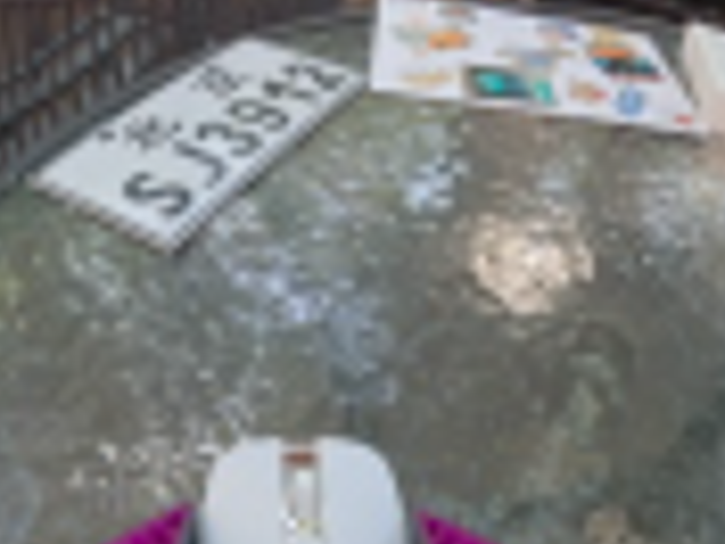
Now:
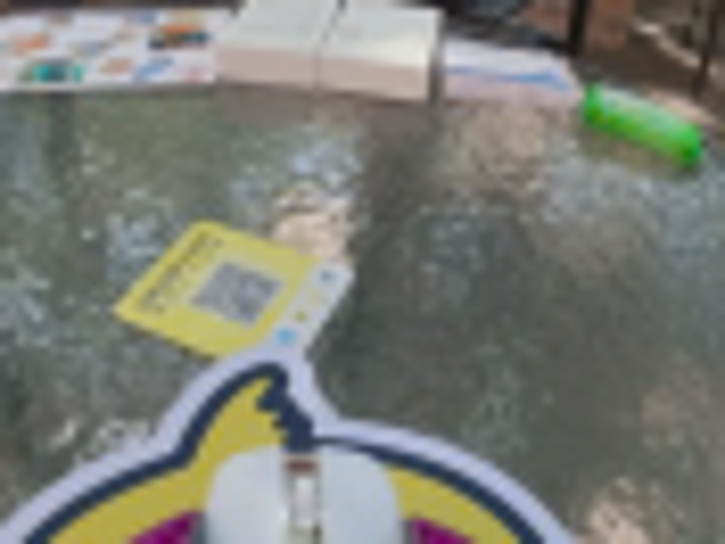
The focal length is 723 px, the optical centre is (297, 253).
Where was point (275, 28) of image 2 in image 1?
out of view
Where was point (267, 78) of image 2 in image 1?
out of view
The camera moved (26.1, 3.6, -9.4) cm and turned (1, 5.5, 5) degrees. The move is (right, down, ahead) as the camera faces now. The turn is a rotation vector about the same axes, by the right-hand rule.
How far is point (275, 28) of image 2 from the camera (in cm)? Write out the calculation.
Match in image 1: out of view, so can't triangulate
Estimated depth ≈ 51.6 cm
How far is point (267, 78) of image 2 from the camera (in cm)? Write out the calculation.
Match in image 1: out of view, so can't triangulate
Estimated depth ≈ 50.3 cm
